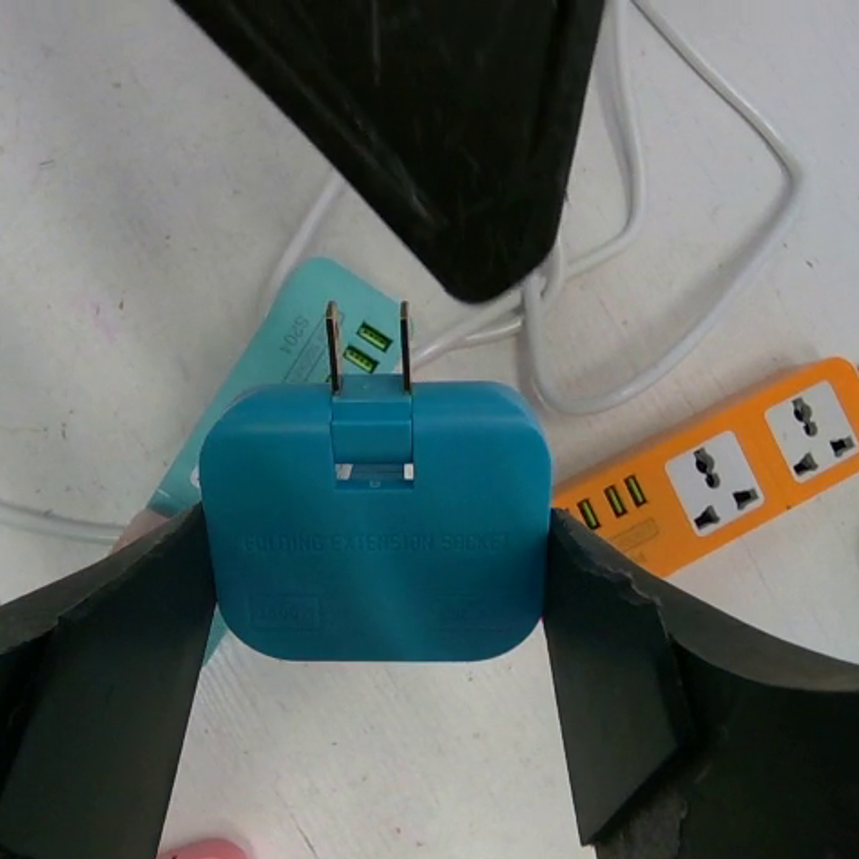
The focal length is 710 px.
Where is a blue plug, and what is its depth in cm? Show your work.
Pixel: (379, 502)
Edges: (202, 482), (550, 482)
Span in the image = 550 - 202 = 348 px
Physical span: about 6.3 cm
Depth = focal length * physical span / span in the image = 710 * 6.3 / 348 = 12.9 cm
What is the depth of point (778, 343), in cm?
32.8
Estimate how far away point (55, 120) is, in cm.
29.6
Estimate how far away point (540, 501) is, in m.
0.128
